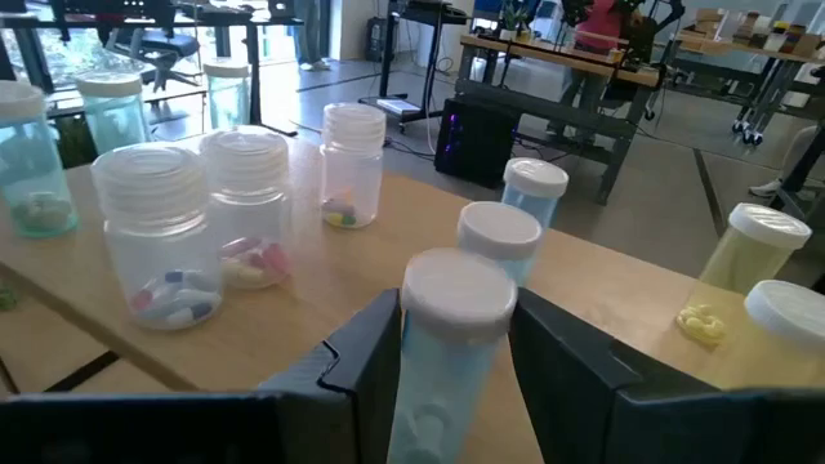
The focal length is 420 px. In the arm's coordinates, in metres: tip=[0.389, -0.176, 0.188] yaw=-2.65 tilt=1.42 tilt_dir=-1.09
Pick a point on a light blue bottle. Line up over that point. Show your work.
Light blue bottle: at (444, 338)
Spot straight below the gripper: (460, 303)
Error right in the picture ~ -0.006 m
Error up in the picture ~ -0.020 m
Picture right, in the arm's axes = (cos(yaw), sin(yaw)) = (cos(-2.65), sin(-2.65)) = (-0.882, -0.472)
Picture up, in the arm's axes = (-sin(yaw), cos(yaw)) = (0.472, -0.882)
Move = error right * picture right + error up * picture up = -0.006 * (-0.882, -0.472) + (-0.020) * (0.472, -0.882) = (-0.004, 0.020) m
Target = tip + move = (0.389, -0.176) + (-0.004, 0.020) = (0.385, -0.156) m
Length of the move = sqrt((-0.004)**2 + 0.020**2) = 0.02040 m
Lined up already (within 0.02 m)? 0.02040 >= 0.02, so no
